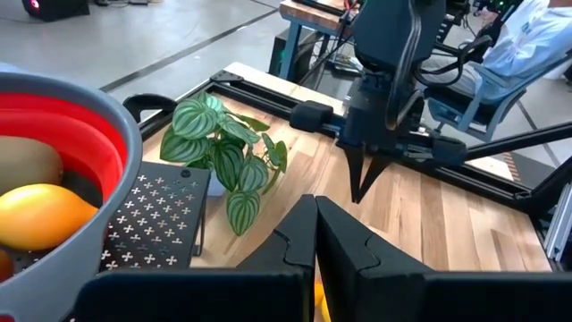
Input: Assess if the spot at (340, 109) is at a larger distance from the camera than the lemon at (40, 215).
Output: yep
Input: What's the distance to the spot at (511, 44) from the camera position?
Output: 125.9 cm
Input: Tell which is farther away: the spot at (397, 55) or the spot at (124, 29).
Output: the spot at (124, 29)
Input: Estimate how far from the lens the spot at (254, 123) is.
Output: 49.4 cm
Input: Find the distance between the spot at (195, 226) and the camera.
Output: 24.5 cm
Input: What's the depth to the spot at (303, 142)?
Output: 60.1 cm
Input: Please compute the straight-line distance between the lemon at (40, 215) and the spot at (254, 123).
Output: 34.5 cm
